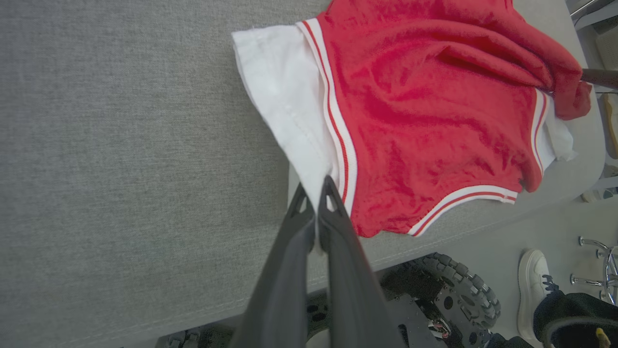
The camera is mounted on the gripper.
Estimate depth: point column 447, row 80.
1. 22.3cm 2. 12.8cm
1.
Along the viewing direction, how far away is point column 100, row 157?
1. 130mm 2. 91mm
1.
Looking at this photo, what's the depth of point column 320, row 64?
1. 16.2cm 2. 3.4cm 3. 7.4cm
1.
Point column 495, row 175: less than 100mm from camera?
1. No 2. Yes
1.
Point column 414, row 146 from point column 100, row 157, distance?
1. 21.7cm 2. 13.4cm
1.
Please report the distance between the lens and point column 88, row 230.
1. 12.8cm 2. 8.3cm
1.
